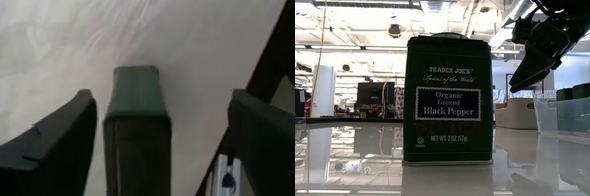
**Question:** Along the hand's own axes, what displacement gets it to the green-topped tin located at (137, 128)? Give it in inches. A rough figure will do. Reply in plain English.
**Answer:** The hand-frame displacement from the fingertips to the green-topped tin located at (137, 128) is 0 in left, 1 in down and 1 in forward.

